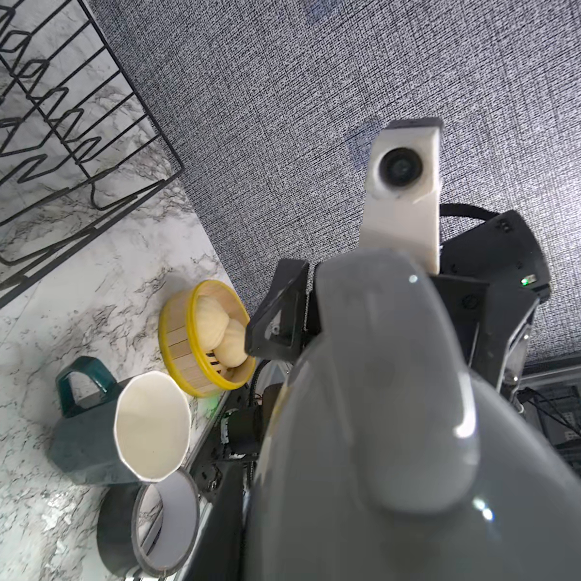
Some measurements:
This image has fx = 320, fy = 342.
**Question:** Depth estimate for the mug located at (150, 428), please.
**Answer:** Its depth is about 11.7 inches.

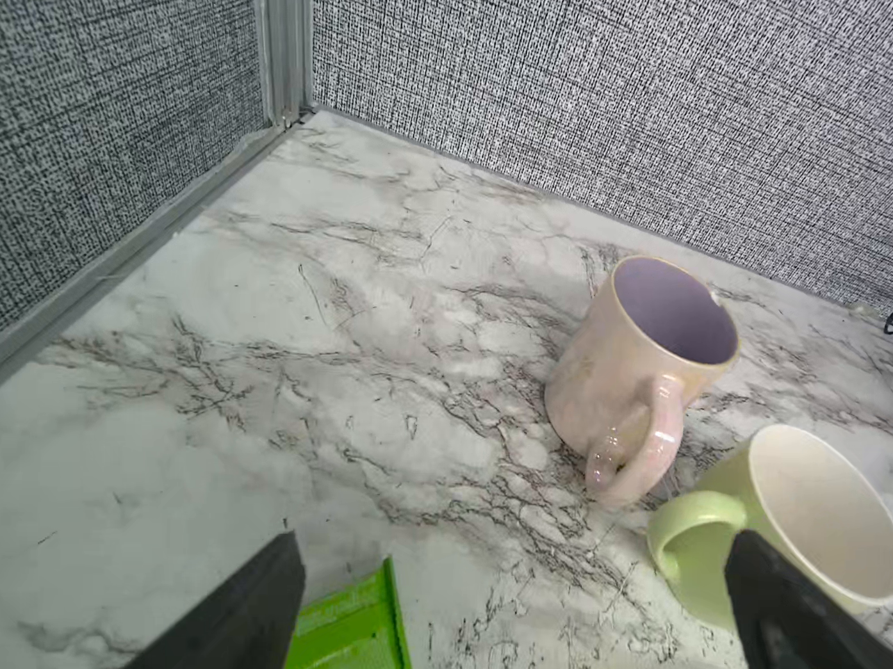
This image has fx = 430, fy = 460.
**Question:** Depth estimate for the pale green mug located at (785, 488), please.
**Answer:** Its depth is about 10.0 inches.

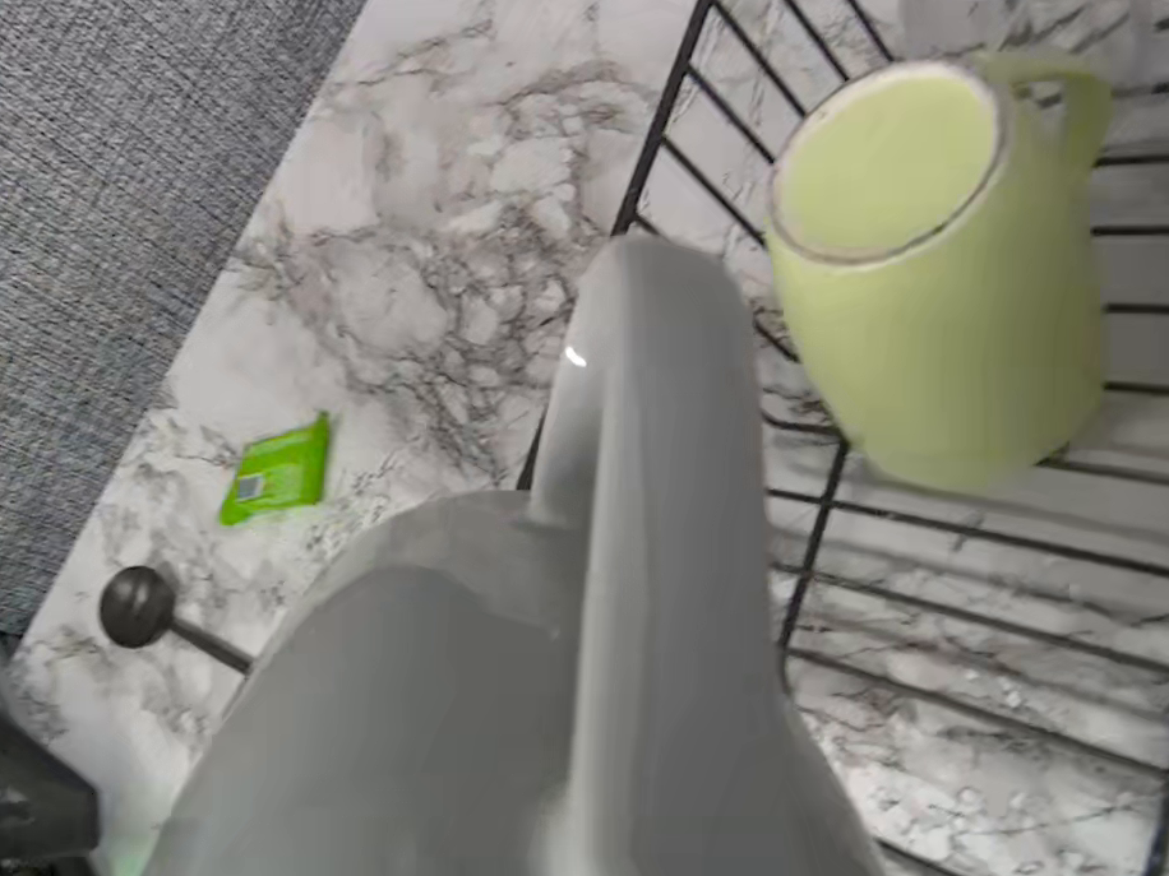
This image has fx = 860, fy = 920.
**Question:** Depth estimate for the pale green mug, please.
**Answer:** Its depth is about 7.9 inches.

